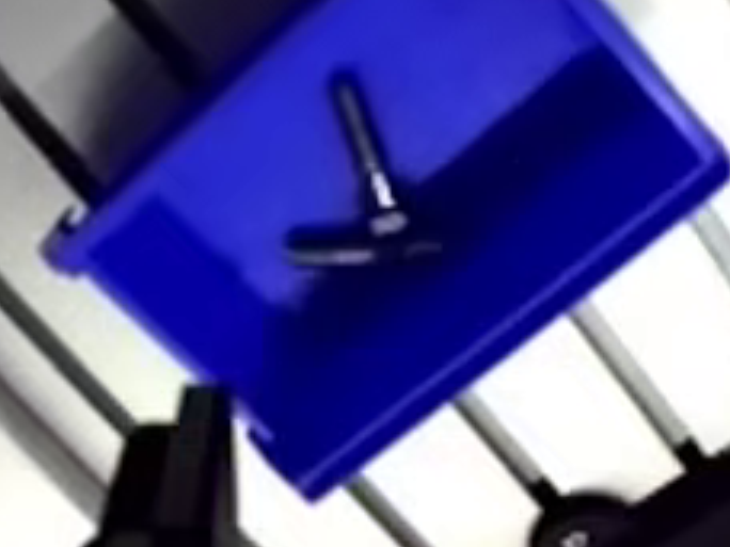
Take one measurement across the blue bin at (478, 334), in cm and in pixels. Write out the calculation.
True size ≈ 10.4 cm
Opposite edges: (257, 55), (527, 341)
Apparent size = √((527 − 257)² + (341 − 55)²) = 393 px
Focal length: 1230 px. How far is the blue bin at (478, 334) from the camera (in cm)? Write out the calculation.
Distance from the camera = focal length × true size ÷ apparent size = 1230 × 10.4 ÷ 393 = 32.5 cm
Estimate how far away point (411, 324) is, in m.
0.358
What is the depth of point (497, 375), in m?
0.407
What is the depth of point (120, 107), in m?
0.379
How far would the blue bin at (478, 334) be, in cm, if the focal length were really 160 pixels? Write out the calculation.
Distance from the camera = focal length × true size ÷ apparent size = 160 × 10.4 ÷ 393 = 4.2 cm
